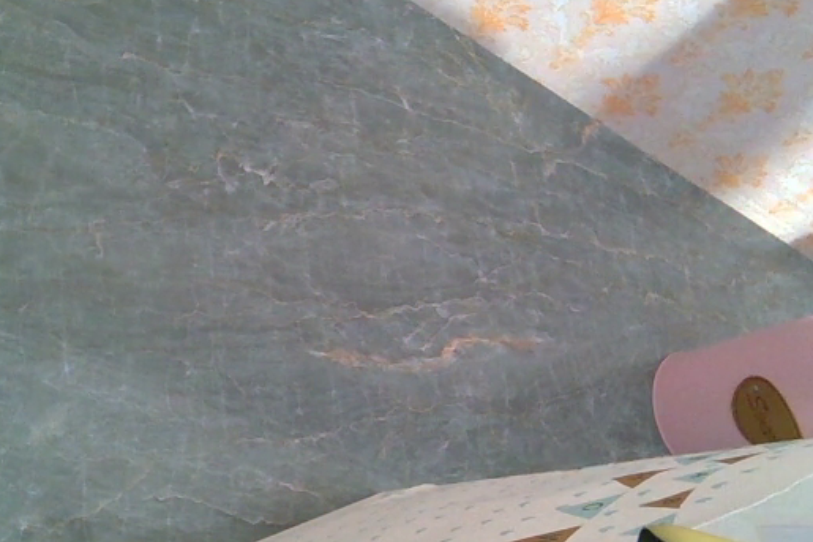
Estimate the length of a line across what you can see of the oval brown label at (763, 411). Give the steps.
Actual size ≈ 3.5 cm
Edges: (737, 425), (785, 401)
Size in the image = √((785 − 737)² + (425 − 401)²) = 54 px
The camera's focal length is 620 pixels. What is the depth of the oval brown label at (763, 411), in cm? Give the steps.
Distance from the camera = focal length × actual size / size in the image = 620 × 3.5 / 54 = 40.2 cm
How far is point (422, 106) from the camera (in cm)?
47.2
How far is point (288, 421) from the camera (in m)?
0.354
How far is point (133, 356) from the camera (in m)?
0.326
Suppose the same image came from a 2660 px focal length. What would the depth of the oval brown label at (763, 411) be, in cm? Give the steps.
Distance from the camera = focal length × actual size / size in the image = 2660 × 3.5 / 54 = 172.4 cm
